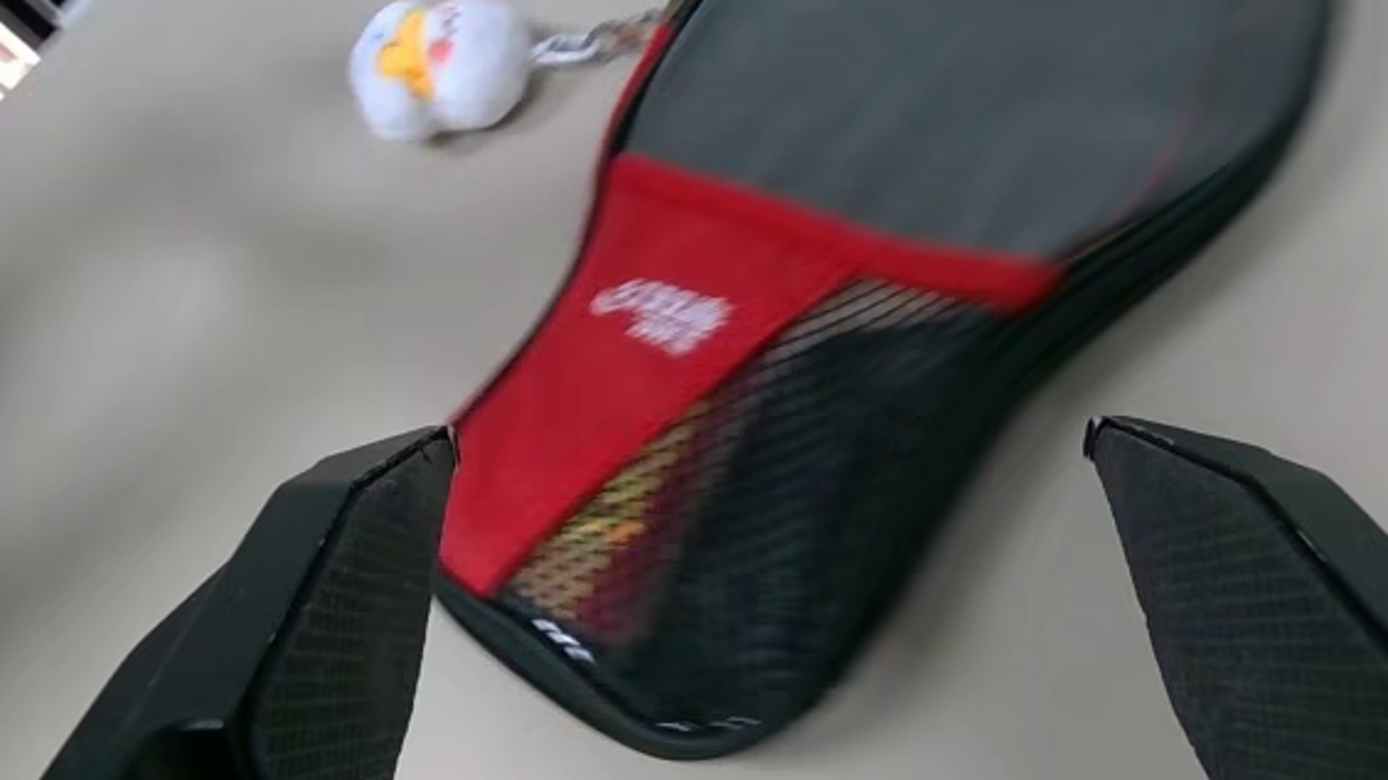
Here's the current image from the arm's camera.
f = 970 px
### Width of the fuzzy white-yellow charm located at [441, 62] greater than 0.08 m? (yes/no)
no

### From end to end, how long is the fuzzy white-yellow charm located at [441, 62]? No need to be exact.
0.06 m

